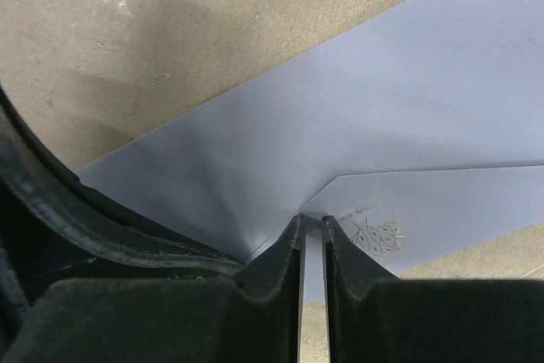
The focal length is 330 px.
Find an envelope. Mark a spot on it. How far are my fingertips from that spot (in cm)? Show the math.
Where the fingertips would meet: pixel (313, 245), depth ~ 14.8 cm
Envelope: pixel (426, 131), depth ~ 13.7 cm
Ahead = object depth - fingertip depth = 13.7 - 14.8 = -1.1 cm
Right of the fingertips ~ 4.7 cm
Down from the fingertips ~ -4.9 cm
Straight-line distance = sqrt(ahead**2 + right**2 + down**2) = sqrt((-1.1)**2 + 4.7**2 + (-4.9)**2) = 6.9 cm
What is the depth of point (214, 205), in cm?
15.1
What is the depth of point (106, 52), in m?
0.127
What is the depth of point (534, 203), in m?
0.149
